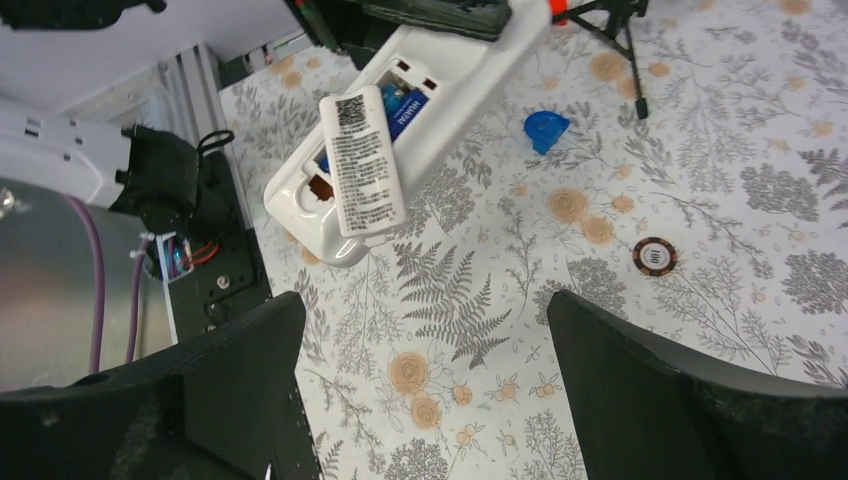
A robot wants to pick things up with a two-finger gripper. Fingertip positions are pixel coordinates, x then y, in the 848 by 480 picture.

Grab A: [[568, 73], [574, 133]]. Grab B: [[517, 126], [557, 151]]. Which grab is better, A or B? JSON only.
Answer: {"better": "B", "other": "slips"}

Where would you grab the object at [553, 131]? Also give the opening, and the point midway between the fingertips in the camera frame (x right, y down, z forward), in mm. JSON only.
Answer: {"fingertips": [[520, 114], [568, 148]], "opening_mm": 70, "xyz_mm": [130, -128, 484]}

